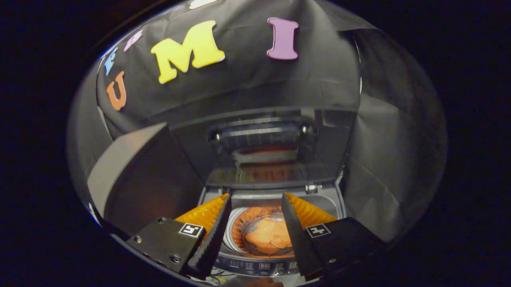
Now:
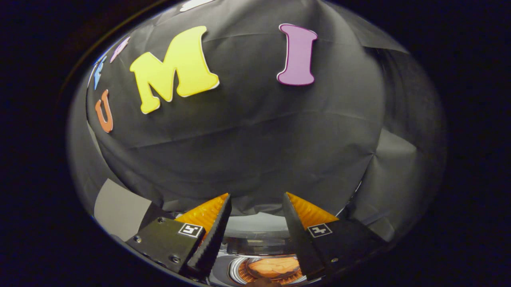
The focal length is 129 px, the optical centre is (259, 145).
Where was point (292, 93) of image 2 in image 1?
[281, 65]
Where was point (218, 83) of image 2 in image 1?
[224, 56]
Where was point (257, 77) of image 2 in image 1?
[253, 53]
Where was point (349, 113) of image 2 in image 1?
[327, 79]
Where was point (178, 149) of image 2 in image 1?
[186, 112]
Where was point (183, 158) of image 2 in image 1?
[189, 120]
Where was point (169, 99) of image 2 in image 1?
[185, 70]
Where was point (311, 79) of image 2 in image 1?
[295, 55]
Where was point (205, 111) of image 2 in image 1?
[213, 78]
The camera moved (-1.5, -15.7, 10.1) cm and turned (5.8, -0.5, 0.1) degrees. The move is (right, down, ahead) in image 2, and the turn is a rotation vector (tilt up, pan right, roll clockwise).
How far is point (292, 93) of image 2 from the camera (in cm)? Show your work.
Same point in image 1: (281, 65)
Lens distortion: too large to triangulate
Estimated depth ≈ 37.1 cm
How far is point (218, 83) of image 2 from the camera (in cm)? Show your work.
Same point in image 1: (224, 56)
Lens distortion: too large to triangulate
Estimated depth ≈ 33.7 cm
